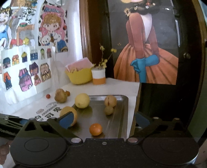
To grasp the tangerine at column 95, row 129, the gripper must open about 0.03 m.
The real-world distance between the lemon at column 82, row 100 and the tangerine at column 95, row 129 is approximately 0.14 m.
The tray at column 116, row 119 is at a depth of 0.27 m.
